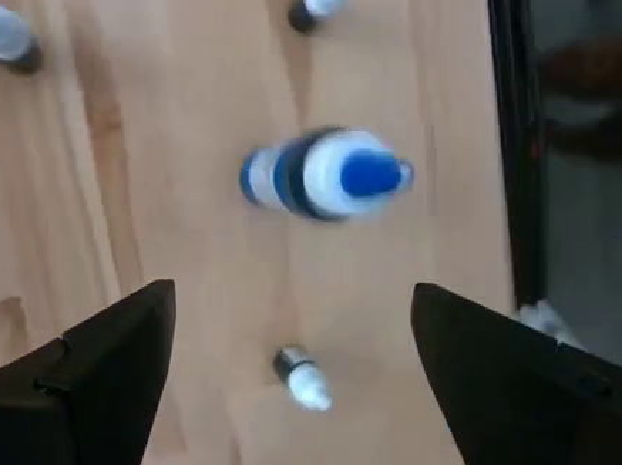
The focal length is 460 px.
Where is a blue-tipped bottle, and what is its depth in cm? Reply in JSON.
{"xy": [329, 177], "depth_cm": 14.4}
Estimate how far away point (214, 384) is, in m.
0.237
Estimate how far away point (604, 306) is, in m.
0.290
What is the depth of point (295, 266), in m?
0.243
